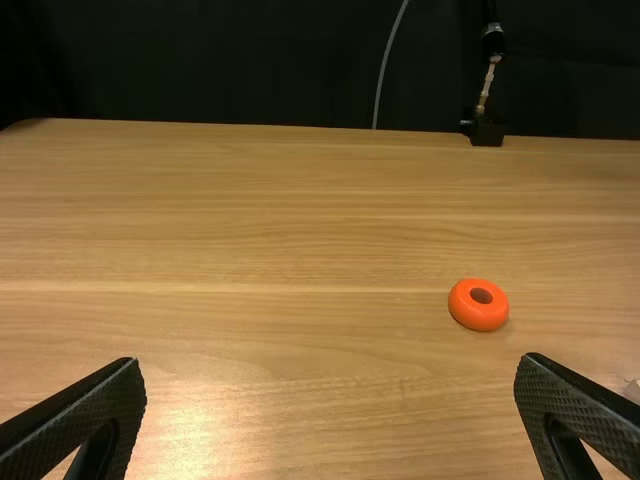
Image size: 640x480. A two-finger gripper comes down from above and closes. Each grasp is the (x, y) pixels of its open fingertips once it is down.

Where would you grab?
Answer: [[434, 294], [519, 330]]

